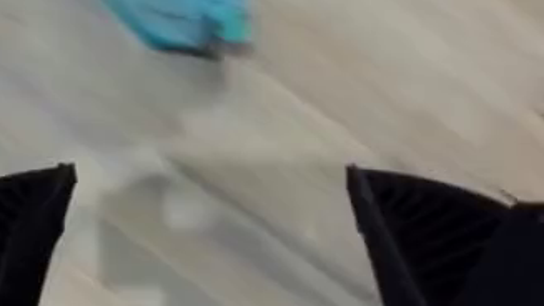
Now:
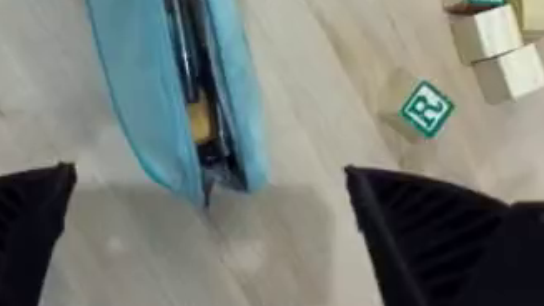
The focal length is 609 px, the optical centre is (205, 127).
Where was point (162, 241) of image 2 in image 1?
[195, 72]
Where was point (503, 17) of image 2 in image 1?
out of view
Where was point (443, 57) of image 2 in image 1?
out of view
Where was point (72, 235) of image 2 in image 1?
[115, 97]
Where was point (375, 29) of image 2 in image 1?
out of view
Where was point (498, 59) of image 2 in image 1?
out of view
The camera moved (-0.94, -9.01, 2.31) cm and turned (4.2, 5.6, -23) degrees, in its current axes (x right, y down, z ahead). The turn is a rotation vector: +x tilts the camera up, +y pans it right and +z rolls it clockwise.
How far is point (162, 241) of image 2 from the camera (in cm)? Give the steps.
Same point in image 1: (195, 72)
Lens distortion: small
Corrected for the turn = (195, 72) rotated by (-4.2, -5.6, 23) degrees = (150, 104)
Shift in y = 104 − 241 = -137 px
Pixels from centre = 104 − 127 = -23 px
Depth = (focal length × move down − pixels from centre × move ahead) ÷ shift = (609 × (-9.01) − (-23) × 2.31) ÷ (-137) = (-5487.09 − (-53.13)) ÷ (-137) = -5433.96 ÷ (-137) = 39.7 cm
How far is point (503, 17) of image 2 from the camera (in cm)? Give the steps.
Same point in image 1: out of view, so can't triangulate
Depth by eye ≈ 40.5 cm
